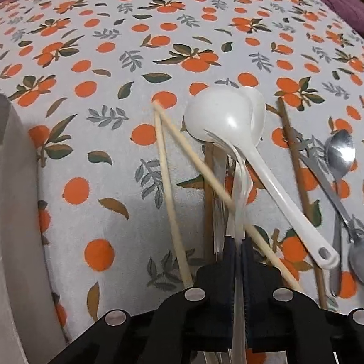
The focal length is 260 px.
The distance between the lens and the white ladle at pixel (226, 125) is 18.3 centimeters.
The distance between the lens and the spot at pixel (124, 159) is 18.7 centimeters.
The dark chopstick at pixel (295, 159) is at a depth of 19.4 centimeters.
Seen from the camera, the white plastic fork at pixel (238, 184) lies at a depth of 17.2 centimeters.
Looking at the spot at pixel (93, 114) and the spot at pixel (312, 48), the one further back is the spot at pixel (312, 48).
